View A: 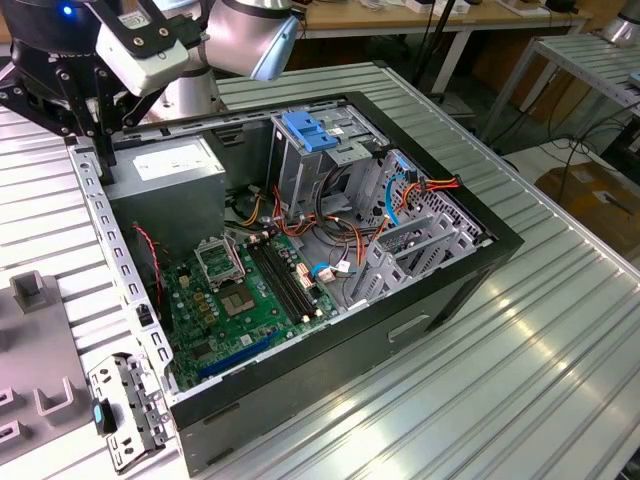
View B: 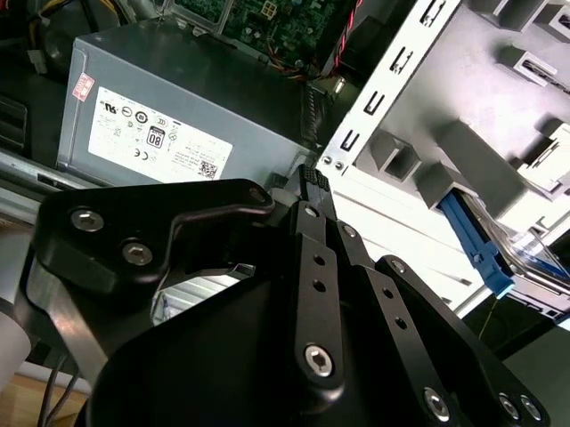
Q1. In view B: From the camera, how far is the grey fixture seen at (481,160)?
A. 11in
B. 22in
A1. A.

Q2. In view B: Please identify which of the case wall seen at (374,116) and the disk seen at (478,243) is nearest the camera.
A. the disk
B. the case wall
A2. B.

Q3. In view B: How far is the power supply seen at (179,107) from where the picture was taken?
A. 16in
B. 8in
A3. B.

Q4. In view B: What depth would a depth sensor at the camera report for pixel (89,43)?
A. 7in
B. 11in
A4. A.

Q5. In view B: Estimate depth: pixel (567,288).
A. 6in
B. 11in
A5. B.

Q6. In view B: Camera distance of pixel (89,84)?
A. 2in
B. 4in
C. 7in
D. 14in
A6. C.

